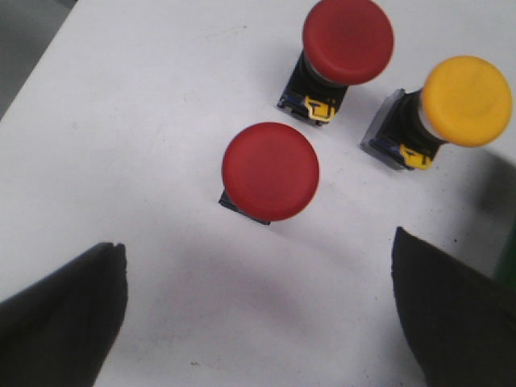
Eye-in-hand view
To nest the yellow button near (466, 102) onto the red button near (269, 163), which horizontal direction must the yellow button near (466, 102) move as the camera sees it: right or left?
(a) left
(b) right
a

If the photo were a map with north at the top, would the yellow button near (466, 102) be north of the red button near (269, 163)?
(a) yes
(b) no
a

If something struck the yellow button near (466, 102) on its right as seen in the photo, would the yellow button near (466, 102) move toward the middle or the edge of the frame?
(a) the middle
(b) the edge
a

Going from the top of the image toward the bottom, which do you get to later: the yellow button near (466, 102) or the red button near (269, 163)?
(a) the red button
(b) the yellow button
a

